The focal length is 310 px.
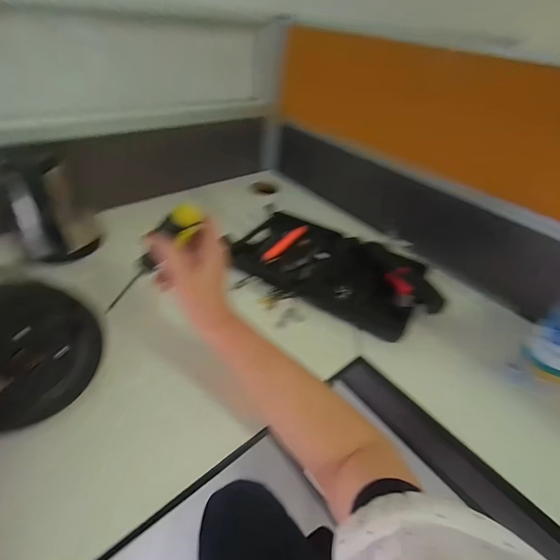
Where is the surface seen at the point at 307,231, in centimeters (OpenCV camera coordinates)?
(5.7, -10.1, 65.4)

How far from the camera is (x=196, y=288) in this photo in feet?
0.983

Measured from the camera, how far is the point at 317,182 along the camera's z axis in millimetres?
769

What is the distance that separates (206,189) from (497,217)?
588mm

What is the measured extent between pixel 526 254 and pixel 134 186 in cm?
68.3

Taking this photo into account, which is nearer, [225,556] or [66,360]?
[66,360]

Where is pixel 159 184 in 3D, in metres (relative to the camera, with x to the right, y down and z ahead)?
(-0.251, -0.200, 0.656)

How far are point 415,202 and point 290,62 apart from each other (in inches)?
16.52

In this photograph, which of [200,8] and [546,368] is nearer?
[546,368]

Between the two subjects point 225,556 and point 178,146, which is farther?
point 178,146

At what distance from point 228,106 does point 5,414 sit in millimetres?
679

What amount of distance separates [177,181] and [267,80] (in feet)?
1.063

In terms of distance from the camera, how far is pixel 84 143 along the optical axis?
19.98 inches

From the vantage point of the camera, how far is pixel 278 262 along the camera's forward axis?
1.907 feet

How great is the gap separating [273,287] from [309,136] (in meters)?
0.406

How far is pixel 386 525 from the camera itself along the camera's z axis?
0.702 feet

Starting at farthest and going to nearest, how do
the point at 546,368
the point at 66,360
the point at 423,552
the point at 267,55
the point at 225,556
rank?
the point at 267,55 > the point at 225,556 > the point at 546,368 > the point at 66,360 > the point at 423,552

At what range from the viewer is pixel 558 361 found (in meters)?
0.394

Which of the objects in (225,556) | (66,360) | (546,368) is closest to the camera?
(66,360)

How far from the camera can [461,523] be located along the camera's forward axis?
205 mm

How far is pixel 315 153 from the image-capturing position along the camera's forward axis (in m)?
0.749

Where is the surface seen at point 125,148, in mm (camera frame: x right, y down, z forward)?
(-278, -238, 569)

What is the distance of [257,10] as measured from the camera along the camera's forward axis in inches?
26.24
